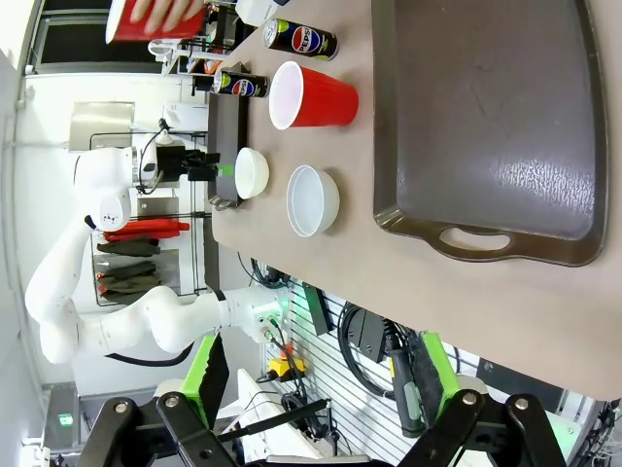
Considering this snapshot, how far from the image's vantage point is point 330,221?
53.1 centimetres

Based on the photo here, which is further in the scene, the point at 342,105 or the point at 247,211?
the point at 247,211

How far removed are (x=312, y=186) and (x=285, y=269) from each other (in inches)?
8.28

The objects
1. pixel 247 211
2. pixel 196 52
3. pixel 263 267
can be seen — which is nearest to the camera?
pixel 247 211

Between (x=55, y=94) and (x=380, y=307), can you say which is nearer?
(x=380, y=307)

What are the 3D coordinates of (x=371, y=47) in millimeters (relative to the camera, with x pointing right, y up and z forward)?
(81, 280, 454)

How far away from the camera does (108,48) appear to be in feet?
8.852

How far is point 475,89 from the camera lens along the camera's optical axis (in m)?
0.324

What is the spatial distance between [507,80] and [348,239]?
32.8 cm

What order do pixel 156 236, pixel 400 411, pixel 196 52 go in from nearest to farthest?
pixel 400 411, pixel 196 52, pixel 156 236

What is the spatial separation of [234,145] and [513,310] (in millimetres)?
776

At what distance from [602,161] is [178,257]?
4235 millimetres

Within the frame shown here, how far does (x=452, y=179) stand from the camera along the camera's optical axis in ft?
1.202

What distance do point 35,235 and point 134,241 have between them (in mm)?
1161

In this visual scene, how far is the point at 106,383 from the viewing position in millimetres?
3072

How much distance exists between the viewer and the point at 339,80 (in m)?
0.523

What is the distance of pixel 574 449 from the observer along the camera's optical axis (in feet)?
1.092

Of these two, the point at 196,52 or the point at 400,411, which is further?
the point at 196,52

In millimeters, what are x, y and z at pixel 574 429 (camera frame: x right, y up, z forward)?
(360, -261, 344)

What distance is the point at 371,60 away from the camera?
1.499 ft

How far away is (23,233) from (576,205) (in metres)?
4.043

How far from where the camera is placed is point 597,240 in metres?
0.222

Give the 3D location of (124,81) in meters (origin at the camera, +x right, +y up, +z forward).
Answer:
(-1.945, 1.629, 2.979)
